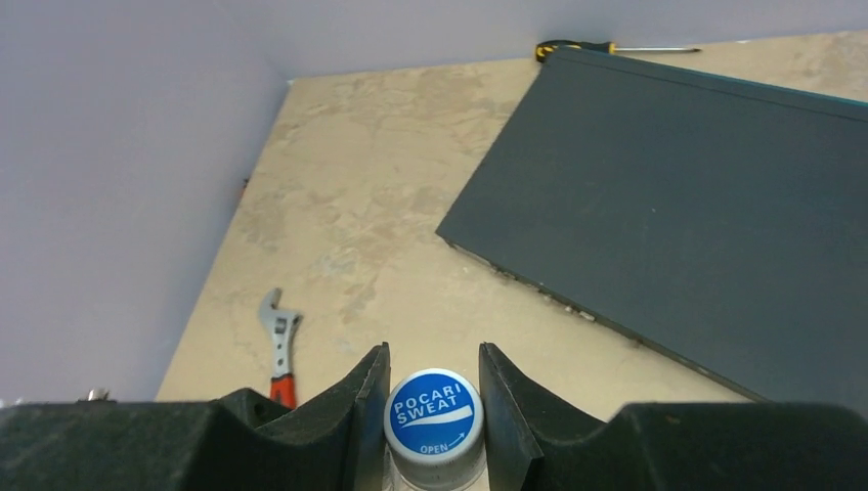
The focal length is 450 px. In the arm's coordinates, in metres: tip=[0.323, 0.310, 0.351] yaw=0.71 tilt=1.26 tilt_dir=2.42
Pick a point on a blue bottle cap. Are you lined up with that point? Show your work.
Blue bottle cap: pixel (434, 411)
Going straight down, the gripper lands at: (576, 443)
Offset right in the image ≈ 0.009 m, ignoring height (the point only appears left of the landing spot because of the viewpoint)
Offset up in the image ≈ -0.019 m, ignoring height (the point only appears above the landing spot because of the viewpoint)
Image right, in the arm's axes = (cos(yaw), sin(yaw)) = (cos(0.71), sin(0.71)) = (0.758, 0.652)
Image up, in the arm's axes = (-sin(yaw), cos(yaw)) = (-0.652, 0.758)
Move = offset right · image right + offset up · image up = 0.009 · (0.758, 0.652) + (-0.019) · (-0.652, 0.758) = (0.019, -0.009) m
Target = tip + move = (0.323, 0.310) + (0.019, -0.009) = (0.342, 0.301) m
Length of the move = √(0.019² + (-0.009)²) = 0.021 m
Lined up (within 0.02 m)? 0.021 ≥ 0.02, so no
